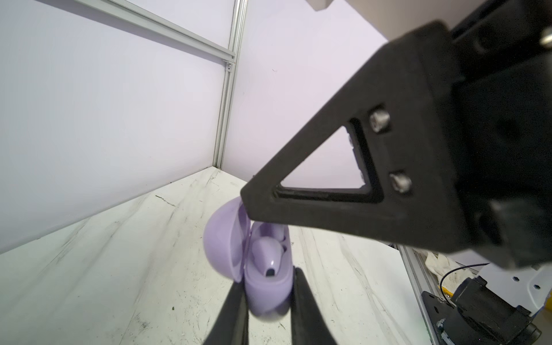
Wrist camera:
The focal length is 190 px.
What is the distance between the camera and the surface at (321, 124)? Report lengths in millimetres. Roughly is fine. Approximately 74 mm.
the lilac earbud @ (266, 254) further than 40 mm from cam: Yes.
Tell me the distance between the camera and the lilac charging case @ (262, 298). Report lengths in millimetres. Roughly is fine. Approximately 73 mm.
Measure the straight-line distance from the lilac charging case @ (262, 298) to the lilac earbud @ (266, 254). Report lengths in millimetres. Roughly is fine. Approximately 15 mm.
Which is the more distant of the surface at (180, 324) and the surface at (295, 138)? The surface at (180, 324).
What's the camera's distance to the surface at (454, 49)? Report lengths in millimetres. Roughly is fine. Approximately 57 mm.
